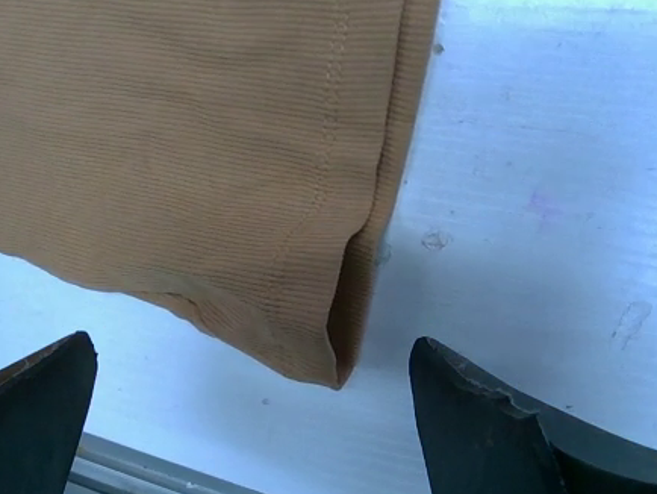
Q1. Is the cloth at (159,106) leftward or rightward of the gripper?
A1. left

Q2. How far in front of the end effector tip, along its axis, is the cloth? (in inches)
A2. 2.9 inches

